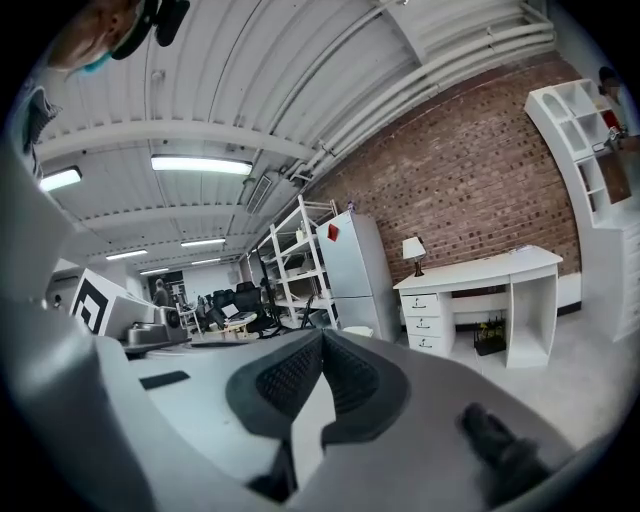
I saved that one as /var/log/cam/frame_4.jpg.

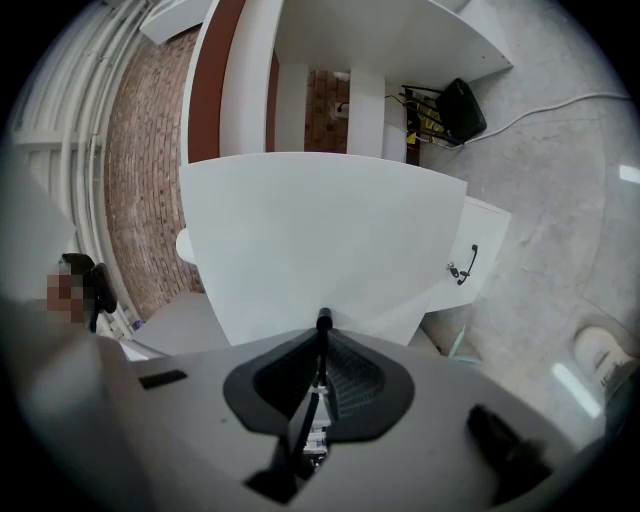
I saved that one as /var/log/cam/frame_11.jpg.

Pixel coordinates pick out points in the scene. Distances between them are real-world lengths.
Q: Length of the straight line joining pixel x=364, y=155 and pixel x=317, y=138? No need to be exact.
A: Roughly 0.3 metres in a straight line.
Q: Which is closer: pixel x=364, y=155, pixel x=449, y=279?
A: Pixel x=449, y=279 is nearer the lens.
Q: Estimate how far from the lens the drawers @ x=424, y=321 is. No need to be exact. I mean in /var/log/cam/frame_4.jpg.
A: Looks like 1.1 metres.
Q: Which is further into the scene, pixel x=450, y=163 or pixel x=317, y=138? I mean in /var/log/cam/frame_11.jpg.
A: Pixel x=317, y=138, it's more distant.
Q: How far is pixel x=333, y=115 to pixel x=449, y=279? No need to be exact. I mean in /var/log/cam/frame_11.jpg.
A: About 0.9 metres, straight-line.
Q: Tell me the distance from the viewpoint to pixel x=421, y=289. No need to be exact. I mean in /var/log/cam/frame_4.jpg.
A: It's roughly 1.1 metres from the lens.
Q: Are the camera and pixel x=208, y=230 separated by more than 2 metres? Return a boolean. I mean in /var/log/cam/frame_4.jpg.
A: True
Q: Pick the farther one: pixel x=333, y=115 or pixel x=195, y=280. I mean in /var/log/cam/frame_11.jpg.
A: Pixel x=195, y=280 is the farther one.
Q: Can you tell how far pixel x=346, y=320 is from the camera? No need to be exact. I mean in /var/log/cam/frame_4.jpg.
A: 1.7 metres or so.
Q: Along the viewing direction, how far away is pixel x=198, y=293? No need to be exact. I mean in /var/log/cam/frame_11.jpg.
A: The depth is 0.9 metres.
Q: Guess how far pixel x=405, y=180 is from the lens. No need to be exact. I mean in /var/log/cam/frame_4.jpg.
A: The camera is 1.5 metres from pixel x=405, y=180.
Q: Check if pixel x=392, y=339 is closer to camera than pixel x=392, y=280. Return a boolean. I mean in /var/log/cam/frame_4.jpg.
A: True
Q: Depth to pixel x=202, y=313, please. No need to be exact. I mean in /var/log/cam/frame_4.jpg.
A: 4.0 metres, roughly.
